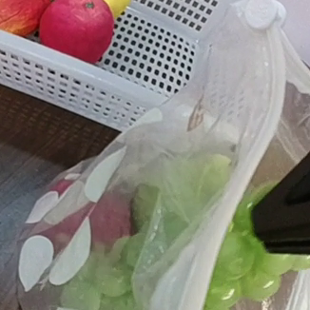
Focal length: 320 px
<question>Which sits closer to the camera, the red apple at <76, 25> or the point at <280, 224>, in this frame?
a) the red apple at <76, 25>
b) the point at <280, 224></question>
<answer>b</answer>
<question>Could you estimate how far the point at <90, 41> is from the camera?
a) 44.0 centimeters
b) 17.2 centimeters
c) 27.5 centimeters</question>
<answer>c</answer>
<question>What's the camera depth reading for the point at <26, 174>?
a) 25.6 centimeters
b) 16.1 centimeters</question>
<answer>a</answer>
<question>If you measured from the camera, would the point at <134, 57> or the point at <35, 55> be closer?
a) the point at <35, 55>
b) the point at <134, 57></question>
<answer>a</answer>
<question>Which of the point at <280, 204> and the point at <133, 52> is at the greater distance from the camera?
a) the point at <133, 52>
b) the point at <280, 204></question>
<answer>a</answer>
<question>How much distance lies between the red apple at <76, 25> and the point at <35, 55>, point to point?
a) 38.4 centimeters
b) 78.8 centimeters
c) 9.1 centimeters
d) 18.7 centimeters</question>
<answer>c</answer>
